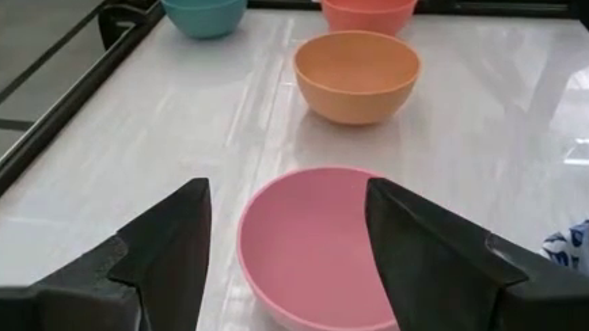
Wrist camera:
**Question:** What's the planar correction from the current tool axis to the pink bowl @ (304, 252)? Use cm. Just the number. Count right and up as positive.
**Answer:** [+3.6, -16.5]

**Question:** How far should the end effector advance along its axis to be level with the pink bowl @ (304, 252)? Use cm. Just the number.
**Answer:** 20.2

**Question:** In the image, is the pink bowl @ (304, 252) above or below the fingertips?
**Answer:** below

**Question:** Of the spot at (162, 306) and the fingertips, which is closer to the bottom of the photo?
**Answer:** the spot at (162, 306)

